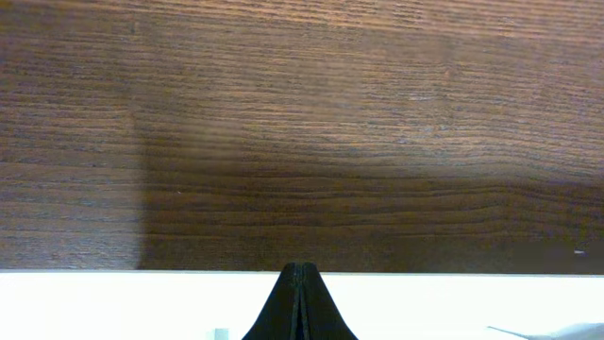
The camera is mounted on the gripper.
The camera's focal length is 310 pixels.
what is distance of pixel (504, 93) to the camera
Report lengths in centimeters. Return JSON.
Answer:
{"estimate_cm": 16.4}
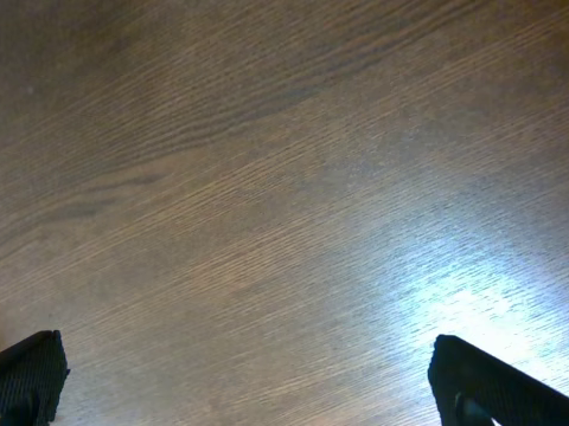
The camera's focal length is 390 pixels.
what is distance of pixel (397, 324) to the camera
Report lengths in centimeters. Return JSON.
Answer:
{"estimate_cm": 29.1}
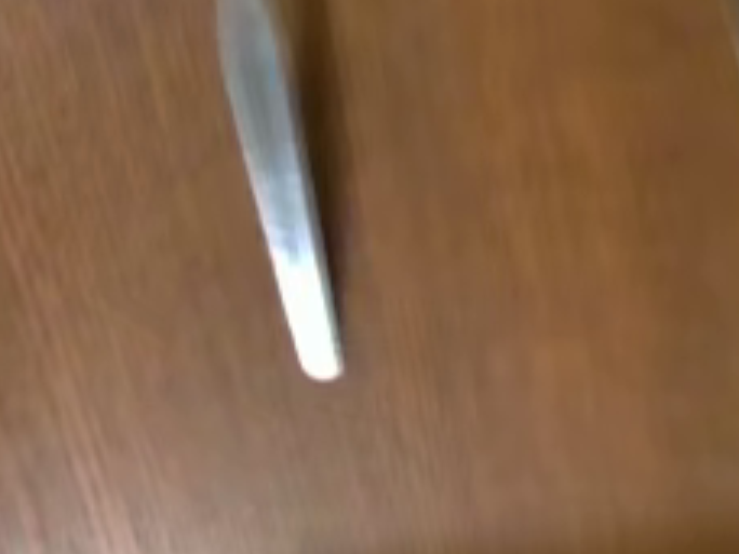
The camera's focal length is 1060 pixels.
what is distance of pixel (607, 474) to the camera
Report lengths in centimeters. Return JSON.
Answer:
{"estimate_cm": 21.2}
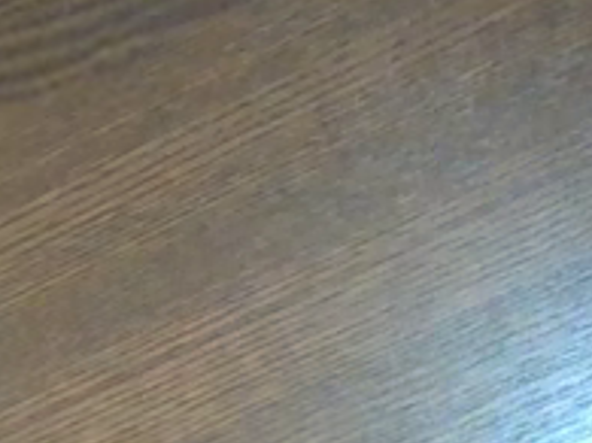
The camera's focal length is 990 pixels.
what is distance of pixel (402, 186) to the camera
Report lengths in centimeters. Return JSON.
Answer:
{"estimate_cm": 27.6}
